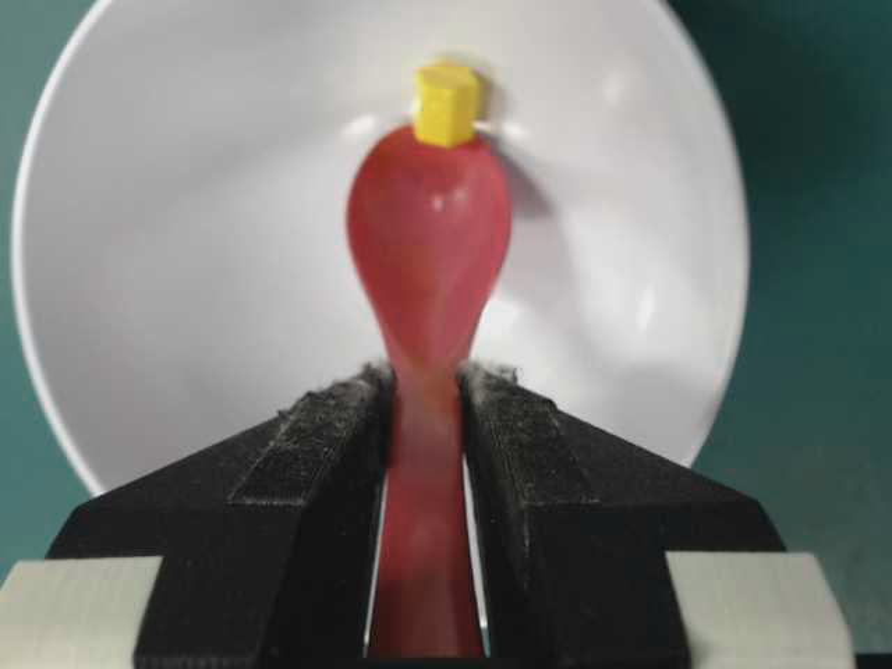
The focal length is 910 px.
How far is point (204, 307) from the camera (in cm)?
22.4
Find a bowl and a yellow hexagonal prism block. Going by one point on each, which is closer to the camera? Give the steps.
Bowl: at (169, 251), depth: about 21.7 cm
Yellow hexagonal prism block: at (446, 105), depth: about 19.4 cm
Compare the depths: 19.4 < 21.7
Closer: yellow hexagonal prism block
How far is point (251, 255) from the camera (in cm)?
22.8
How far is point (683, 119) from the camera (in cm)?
16.3
